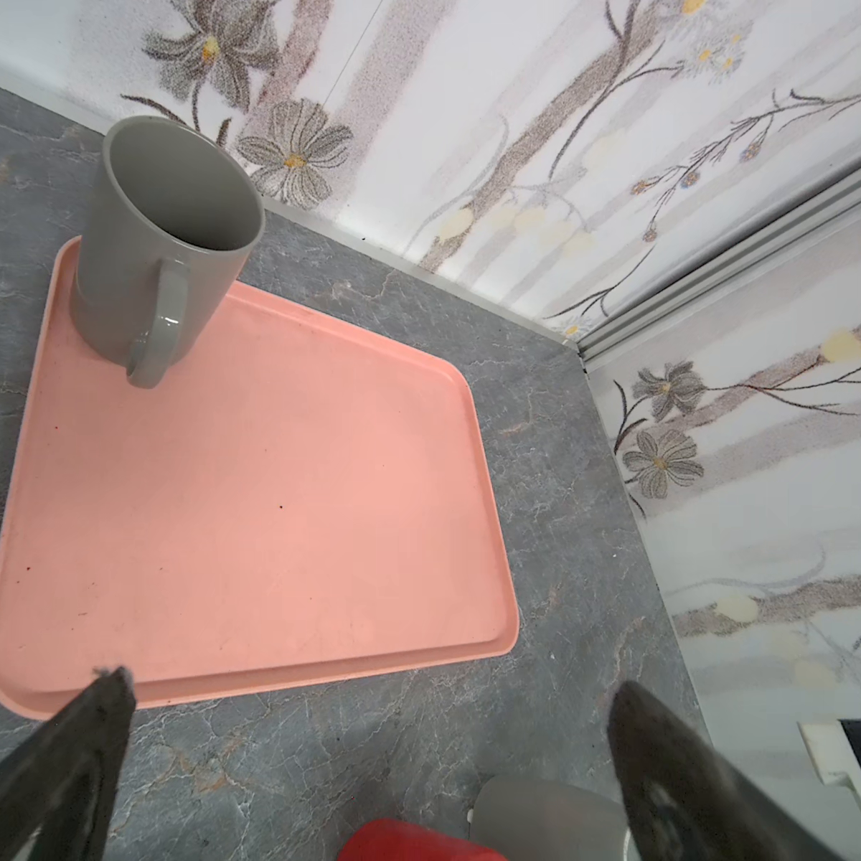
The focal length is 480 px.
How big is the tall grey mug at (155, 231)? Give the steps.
True span ≈ 13.1 cm
Edges: (86, 342), (211, 142)
Span in pixels = √((211 − 86)² + (342 − 142)²) = 236 px
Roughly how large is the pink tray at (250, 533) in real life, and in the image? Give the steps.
True span ≈ 38.3 cm
Edges: (14, 470), (508, 568)
Span in pixels = √((508 − 14)² + (568 − 470)²) = 504 px
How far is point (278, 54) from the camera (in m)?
0.388
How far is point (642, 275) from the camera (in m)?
0.726
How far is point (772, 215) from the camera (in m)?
0.645
